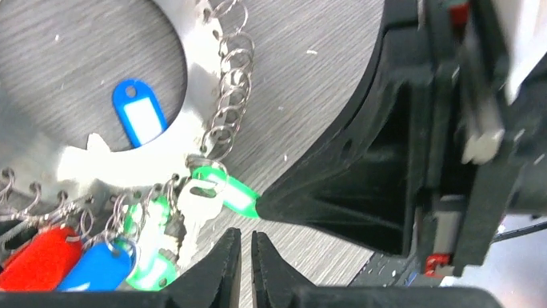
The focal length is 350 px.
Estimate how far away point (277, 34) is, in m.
0.222
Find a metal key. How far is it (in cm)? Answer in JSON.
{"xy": [199, 207], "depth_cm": 19.3}
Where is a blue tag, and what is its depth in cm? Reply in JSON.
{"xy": [136, 102], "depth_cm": 17.4}
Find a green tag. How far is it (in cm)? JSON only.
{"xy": [239, 195], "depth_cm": 19.6}
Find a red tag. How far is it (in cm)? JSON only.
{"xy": [39, 266], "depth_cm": 15.3}
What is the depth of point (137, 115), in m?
0.175
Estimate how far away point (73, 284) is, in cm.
16.0
